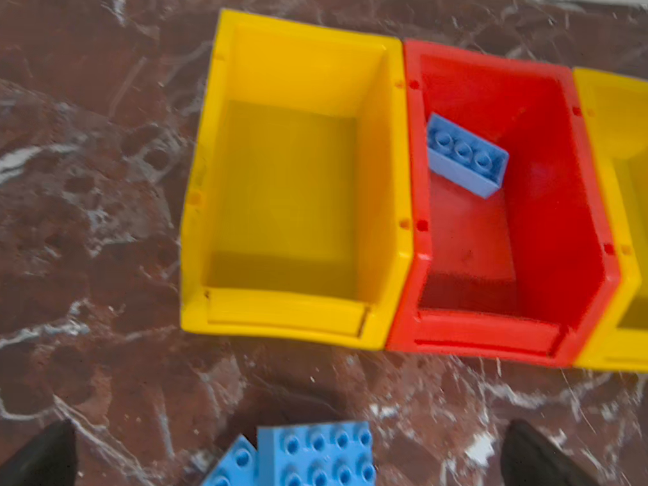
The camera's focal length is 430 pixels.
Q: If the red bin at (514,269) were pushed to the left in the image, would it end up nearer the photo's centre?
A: Yes.
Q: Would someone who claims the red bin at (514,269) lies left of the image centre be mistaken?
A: Yes.
